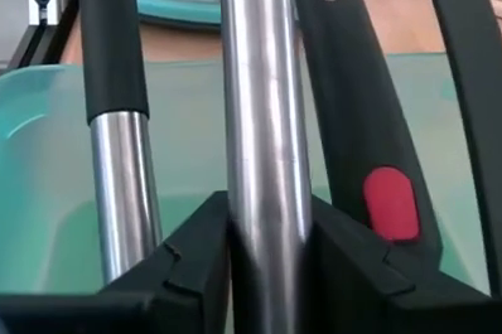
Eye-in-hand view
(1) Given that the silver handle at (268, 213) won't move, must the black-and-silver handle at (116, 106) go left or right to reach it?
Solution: Right
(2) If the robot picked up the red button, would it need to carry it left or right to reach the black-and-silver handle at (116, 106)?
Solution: Left
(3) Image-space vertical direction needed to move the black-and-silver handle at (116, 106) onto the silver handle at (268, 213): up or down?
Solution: Down
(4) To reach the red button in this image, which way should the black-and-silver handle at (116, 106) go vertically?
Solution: Down
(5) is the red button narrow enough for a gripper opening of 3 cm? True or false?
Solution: True
